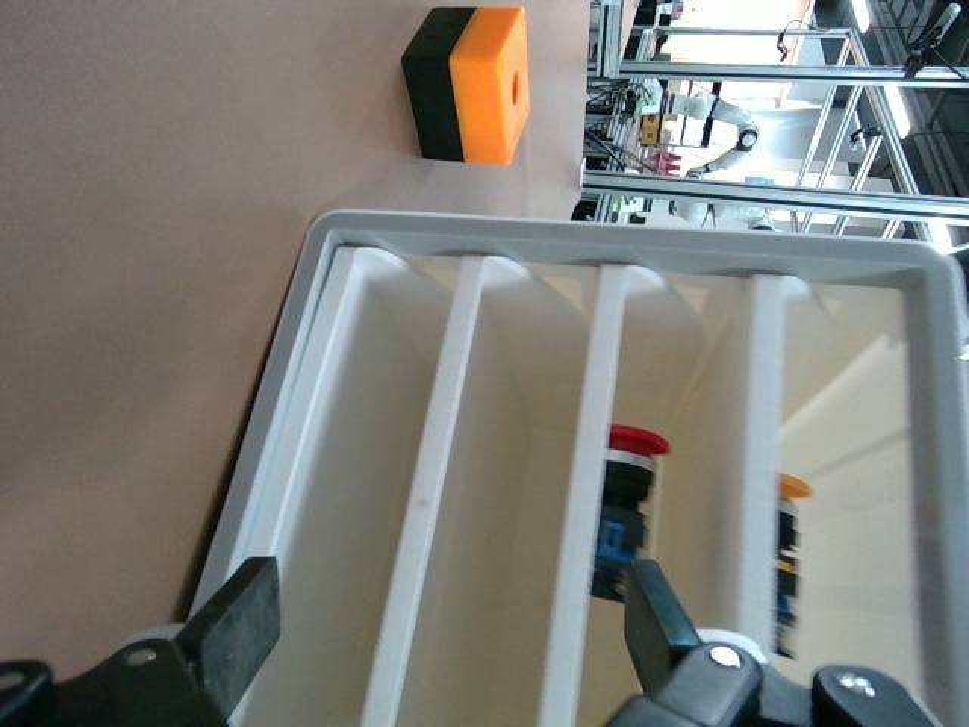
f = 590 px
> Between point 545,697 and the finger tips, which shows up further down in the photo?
Point 545,697 is further down in the photo.
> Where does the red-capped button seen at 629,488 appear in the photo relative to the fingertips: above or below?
In the photo, the red-capped button seen at 629,488 is above the fingertips.
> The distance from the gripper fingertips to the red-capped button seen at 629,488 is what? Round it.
Close to 12 cm.
